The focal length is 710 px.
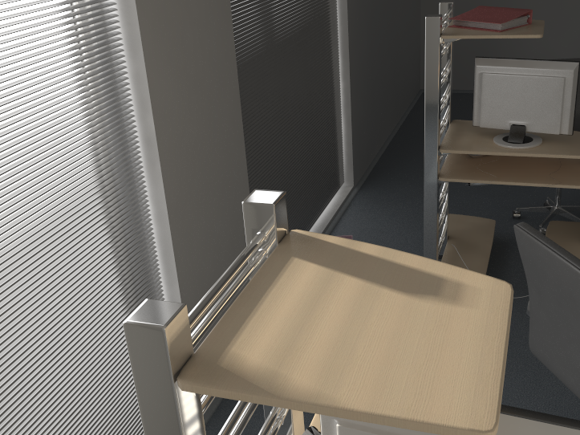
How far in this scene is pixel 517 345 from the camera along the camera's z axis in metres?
3.59

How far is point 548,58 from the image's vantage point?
765 centimetres

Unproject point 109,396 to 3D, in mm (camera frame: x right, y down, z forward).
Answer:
(-660, 652, 2599)

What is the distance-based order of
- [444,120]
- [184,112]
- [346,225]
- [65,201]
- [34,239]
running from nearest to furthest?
[34,239]
[65,201]
[184,112]
[444,120]
[346,225]

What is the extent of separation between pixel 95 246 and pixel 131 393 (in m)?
0.66

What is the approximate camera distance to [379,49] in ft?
19.9

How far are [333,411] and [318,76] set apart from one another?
155 inches

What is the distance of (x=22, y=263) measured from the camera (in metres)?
2.10

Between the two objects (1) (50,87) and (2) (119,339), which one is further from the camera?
(2) (119,339)

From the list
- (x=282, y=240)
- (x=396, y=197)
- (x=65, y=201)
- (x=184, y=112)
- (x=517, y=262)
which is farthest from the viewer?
(x=396, y=197)

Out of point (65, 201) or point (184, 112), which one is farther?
point (184, 112)

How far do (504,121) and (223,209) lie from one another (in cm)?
157

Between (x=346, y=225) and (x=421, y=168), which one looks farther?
(x=421, y=168)

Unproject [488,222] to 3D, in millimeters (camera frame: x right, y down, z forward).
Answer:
(1282, 34, 4602)

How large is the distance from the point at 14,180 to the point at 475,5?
6644mm

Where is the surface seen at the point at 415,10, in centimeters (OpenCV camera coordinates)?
(134, -220, 760)

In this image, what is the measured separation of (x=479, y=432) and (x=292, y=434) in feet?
2.73

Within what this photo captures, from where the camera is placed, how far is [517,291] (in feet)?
13.3

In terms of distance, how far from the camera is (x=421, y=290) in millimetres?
1270

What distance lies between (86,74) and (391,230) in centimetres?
296

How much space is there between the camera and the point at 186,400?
1132mm

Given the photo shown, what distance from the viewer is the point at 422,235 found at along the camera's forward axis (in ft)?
15.8

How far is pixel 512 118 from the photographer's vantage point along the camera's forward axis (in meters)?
3.71
